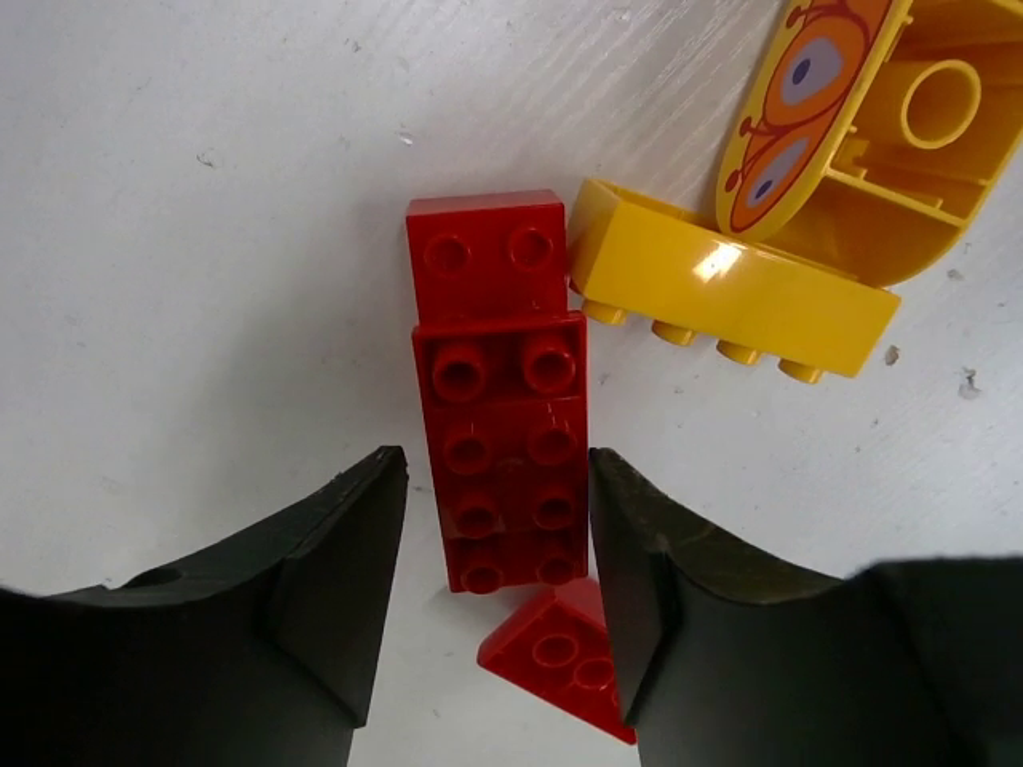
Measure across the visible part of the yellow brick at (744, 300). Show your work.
Physical size ≈ 6.7 cm
Edge pixels: (570, 240), (875, 345)
Apparent size = √((875 - 570)² + (345 - 240)²) = 323 px
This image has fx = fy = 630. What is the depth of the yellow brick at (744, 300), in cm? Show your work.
Depth = focal length × physical size / apparent size = 630 × 6.7 / 323 = 13.1 cm
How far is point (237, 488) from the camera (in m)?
0.164
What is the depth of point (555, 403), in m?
0.125
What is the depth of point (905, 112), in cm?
10.1
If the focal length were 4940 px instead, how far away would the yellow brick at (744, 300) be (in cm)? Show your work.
Depth = focal length × physical size / apparent size = 4940 × 6.7 / 323 = 102.5 cm
